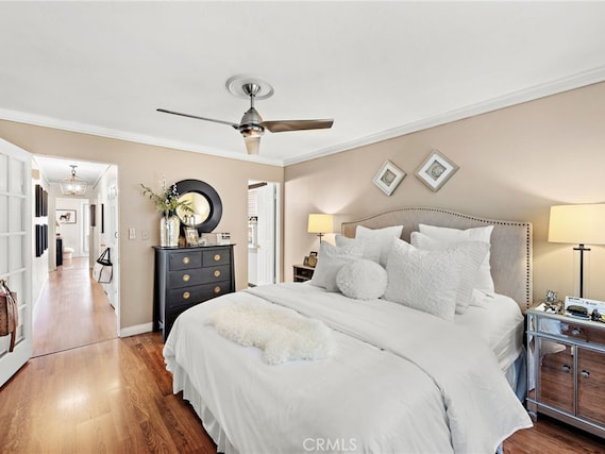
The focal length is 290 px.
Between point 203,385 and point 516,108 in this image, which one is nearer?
point 203,385

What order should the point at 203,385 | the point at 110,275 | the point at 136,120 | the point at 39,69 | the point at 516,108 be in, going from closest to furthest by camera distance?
the point at 203,385
the point at 39,69
the point at 516,108
the point at 136,120
the point at 110,275

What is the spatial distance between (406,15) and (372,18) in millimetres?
175

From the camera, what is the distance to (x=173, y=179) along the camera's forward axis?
3.82m

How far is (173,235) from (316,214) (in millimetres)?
1925

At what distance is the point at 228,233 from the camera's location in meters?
4.27

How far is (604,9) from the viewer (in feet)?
4.89

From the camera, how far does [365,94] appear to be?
2437 mm

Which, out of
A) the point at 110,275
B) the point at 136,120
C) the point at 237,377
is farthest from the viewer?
the point at 110,275

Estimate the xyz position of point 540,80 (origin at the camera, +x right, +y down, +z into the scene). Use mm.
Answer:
(1822, -1122, 2203)

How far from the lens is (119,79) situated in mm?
2150

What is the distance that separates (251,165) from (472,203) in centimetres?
315

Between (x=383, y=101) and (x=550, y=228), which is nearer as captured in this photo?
(x=550, y=228)

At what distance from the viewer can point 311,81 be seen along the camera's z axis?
2196mm

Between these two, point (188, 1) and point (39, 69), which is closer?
point (188, 1)

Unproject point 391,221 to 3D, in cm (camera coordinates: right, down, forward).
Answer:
(101, -6, 326)

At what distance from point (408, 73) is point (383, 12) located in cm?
72

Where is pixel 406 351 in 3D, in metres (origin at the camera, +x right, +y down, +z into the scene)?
(0.50, 0.60, 1.38)

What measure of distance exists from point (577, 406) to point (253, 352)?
2110 millimetres

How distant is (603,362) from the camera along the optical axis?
1770 mm

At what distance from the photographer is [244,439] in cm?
128

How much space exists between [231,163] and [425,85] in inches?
115

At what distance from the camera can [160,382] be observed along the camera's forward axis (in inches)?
97.6
